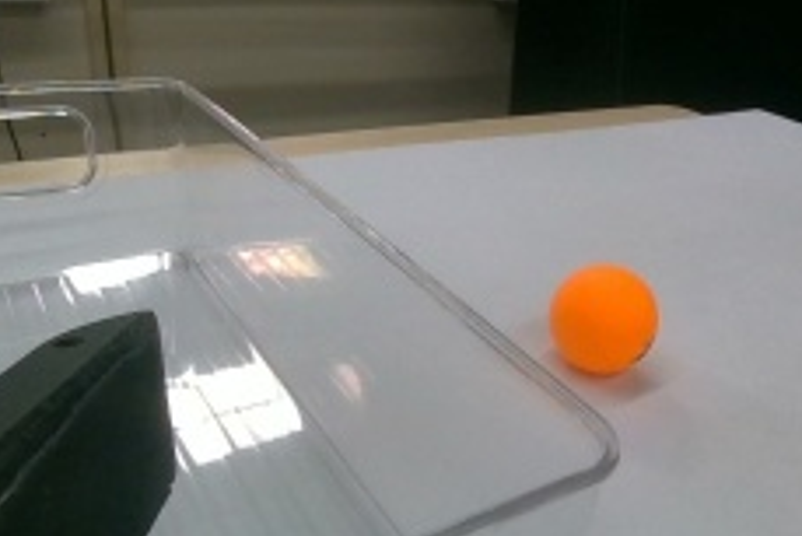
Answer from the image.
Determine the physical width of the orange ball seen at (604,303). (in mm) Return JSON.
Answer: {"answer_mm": 37}
